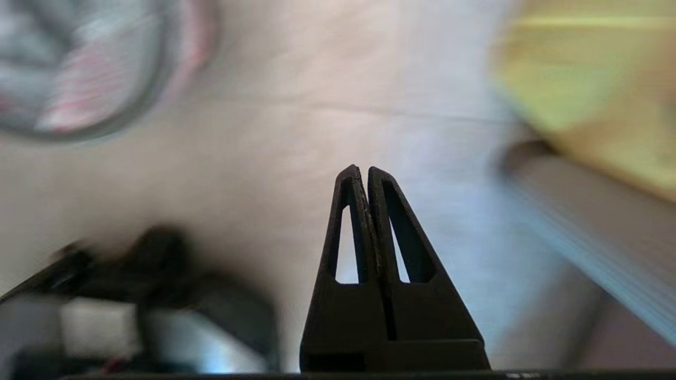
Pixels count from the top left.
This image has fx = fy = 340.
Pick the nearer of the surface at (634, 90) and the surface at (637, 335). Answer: the surface at (634, 90)
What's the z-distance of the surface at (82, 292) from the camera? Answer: 46.9 centimeters
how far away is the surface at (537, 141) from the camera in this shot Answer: 62.2 centimeters
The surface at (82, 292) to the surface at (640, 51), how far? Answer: 74.1 centimeters
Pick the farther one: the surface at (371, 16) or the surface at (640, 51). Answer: the surface at (371, 16)
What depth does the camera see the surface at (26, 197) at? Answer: 64.8 centimeters
